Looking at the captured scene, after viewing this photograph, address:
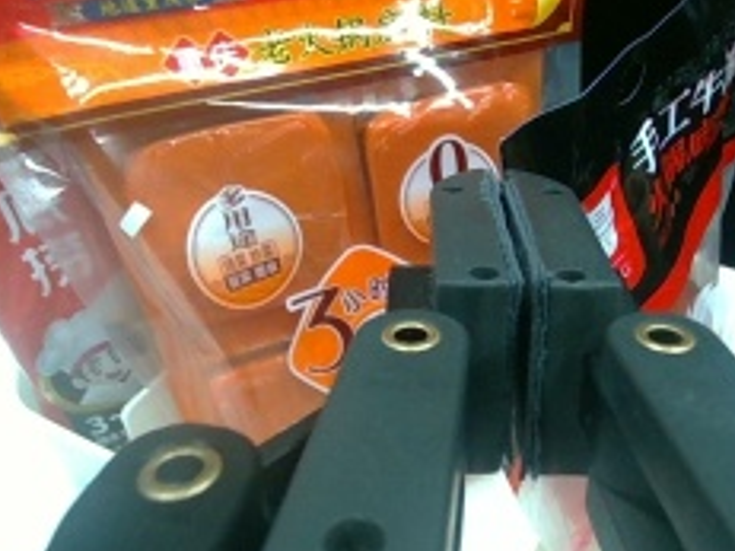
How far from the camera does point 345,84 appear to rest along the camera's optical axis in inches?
8.08

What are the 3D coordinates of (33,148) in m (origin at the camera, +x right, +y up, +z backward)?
(-0.086, 0.033, -0.190)

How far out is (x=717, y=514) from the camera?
0.050 meters

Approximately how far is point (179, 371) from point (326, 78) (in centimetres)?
10.2

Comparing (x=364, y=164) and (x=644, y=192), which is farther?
(x=364, y=164)

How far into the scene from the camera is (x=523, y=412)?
0.090 meters

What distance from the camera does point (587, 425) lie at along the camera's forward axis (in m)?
0.084

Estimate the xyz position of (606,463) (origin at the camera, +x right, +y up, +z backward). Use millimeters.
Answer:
(27, -22, -77)

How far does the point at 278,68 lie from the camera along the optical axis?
0.199 m

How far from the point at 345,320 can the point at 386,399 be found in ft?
0.529

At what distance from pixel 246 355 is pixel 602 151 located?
13.4 cm

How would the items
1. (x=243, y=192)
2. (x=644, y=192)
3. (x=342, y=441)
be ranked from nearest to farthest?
(x=342, y=441), (x=644, y=192), (x=243, y=192)

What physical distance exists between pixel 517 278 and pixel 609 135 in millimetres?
49

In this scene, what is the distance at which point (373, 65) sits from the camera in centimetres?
20.6

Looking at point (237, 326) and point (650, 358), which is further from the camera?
point (237, 326)

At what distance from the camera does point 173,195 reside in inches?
7.85

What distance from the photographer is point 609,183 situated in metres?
0.126

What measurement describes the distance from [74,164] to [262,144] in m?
0.049

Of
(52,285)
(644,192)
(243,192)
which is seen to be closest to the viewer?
(644,192)

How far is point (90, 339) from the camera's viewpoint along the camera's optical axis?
0.797 feet

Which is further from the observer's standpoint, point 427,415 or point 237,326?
point 237,326

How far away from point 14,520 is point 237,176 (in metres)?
0.167

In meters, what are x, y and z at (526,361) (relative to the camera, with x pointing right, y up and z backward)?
(0.021, -0.011, -0.089)
